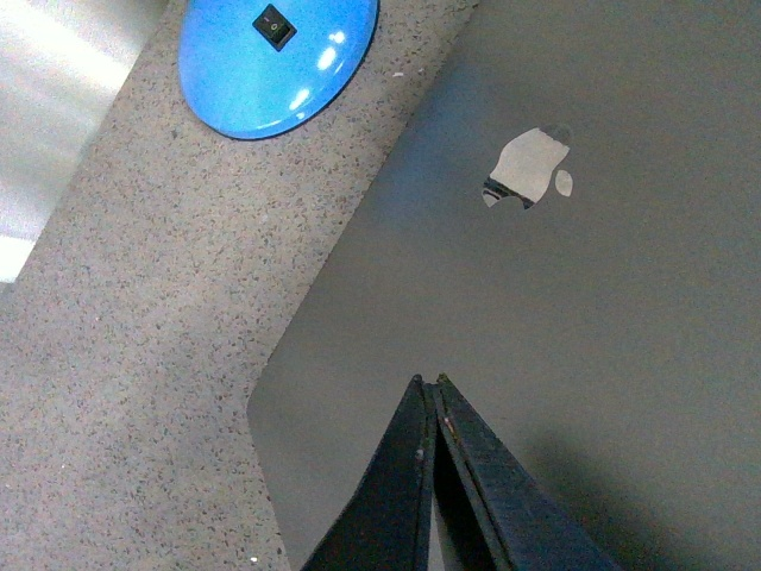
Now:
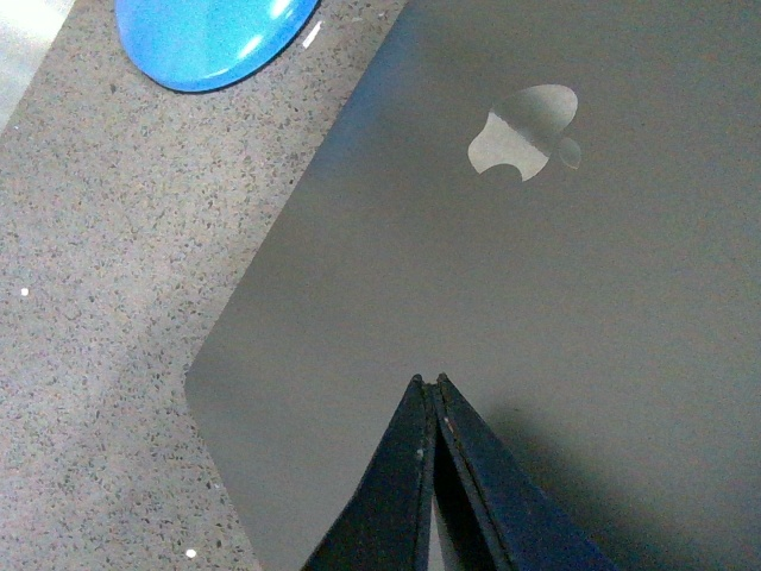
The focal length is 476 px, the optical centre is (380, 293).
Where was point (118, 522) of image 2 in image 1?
[186, 530]
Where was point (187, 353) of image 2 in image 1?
[247, 378]
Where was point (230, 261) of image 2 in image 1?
[285, 293]
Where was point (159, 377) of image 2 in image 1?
[222, 399]
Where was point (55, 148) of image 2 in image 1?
[122, 188]
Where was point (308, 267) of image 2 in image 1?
[358, 301]
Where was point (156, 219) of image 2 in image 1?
[216, 254]
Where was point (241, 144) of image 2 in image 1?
[294, 187]
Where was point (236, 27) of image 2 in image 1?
[288, 83]
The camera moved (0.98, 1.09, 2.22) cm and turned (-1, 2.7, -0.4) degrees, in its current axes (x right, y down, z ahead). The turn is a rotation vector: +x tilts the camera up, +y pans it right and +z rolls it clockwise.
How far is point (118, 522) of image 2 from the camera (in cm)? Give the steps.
In image 1: (186, 530)
Lens distortion: small
Corrected for the turn = (186, 530) rotated by (1, -2.7, 0.4) degrees = (159, 523)
Disparity in x = 159 - 118 = 41 px
Pixels from centre = 159 - 380 = -221 px
Depth = (focal length * move right - pixels from centre * move ahead) / disparity = (476 * 0.98 - (-221) * 2.22) / 41 = (466.48 - (-490.62)) / 41 = 957.1 / 41 = 23.3 cm
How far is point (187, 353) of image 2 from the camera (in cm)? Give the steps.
In image 1: (247, 378)
Lens distortion: small
Corrected for the turn = (247, 378) rotated by (1, -2.7, 0.4) degrees = (222, 370)
Disparity in x = 222 - 187 = 35 px
Pixels from centre = 222 - 380 = -158 px
Depth = (focal length * move right - pixels from centre * move ahead) / disparity = (476 * 0.98 - (-158) * 2.22) / 35 = (466.48 - (-350.76)) / 35 = 817.24 / 35 = 23.3 cm
